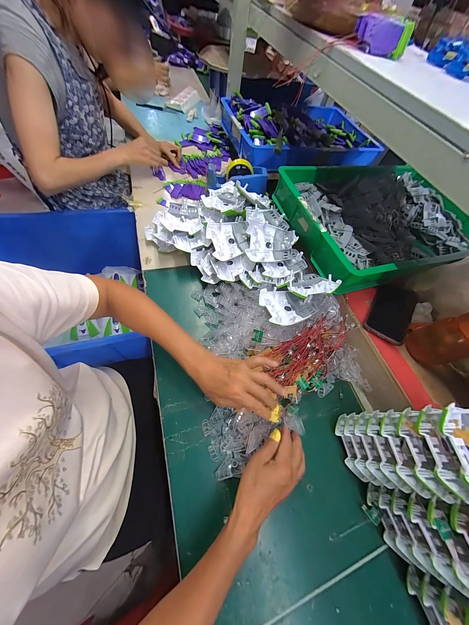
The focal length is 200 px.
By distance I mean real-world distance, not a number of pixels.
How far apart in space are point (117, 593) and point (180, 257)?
48.44 inches

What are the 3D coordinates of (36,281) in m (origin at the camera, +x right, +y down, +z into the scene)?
(-0.246, -0.039, 0.248)

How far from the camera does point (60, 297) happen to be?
26.9 centimetres

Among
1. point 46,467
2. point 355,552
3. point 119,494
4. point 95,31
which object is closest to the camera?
point 46,467

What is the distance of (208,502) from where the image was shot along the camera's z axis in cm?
32.7

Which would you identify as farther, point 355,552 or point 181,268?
point 181,268

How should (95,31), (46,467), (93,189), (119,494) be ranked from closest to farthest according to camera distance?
(46,467), (119,494), (95,31), (93,189)

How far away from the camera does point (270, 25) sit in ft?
1.928

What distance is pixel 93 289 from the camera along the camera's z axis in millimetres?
314

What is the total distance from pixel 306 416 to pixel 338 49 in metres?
0.725

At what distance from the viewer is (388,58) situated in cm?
41.6

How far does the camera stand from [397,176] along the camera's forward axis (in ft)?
2.059

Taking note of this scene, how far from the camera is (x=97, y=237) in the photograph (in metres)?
0.699

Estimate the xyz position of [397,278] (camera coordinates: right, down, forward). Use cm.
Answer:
(40.7, -8.4, 49.9)

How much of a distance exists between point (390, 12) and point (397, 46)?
8.4 centimetres

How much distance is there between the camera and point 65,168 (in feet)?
1.675

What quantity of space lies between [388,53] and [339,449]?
795 millimetres

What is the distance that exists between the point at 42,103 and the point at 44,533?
2.596 feet

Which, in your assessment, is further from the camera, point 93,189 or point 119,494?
point 93,189

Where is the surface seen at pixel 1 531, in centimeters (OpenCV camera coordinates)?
(-21.9, 20.5, 18.8)

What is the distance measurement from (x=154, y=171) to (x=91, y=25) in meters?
0.311

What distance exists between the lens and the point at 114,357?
1.847 feet
